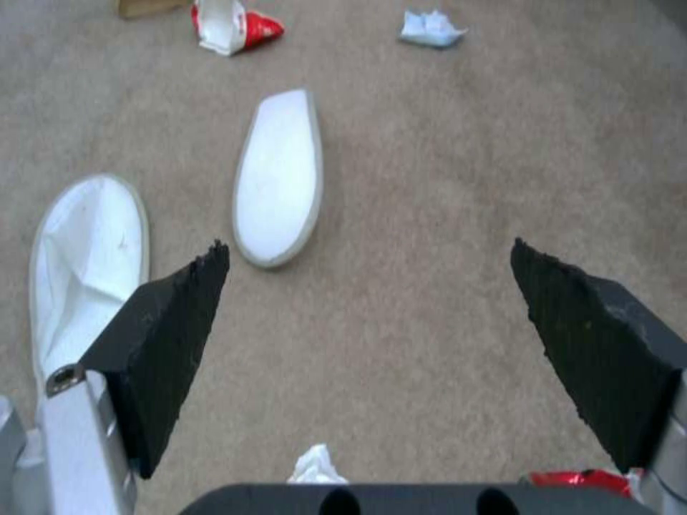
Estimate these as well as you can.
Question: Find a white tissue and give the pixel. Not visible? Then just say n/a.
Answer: (x=314, y=464)

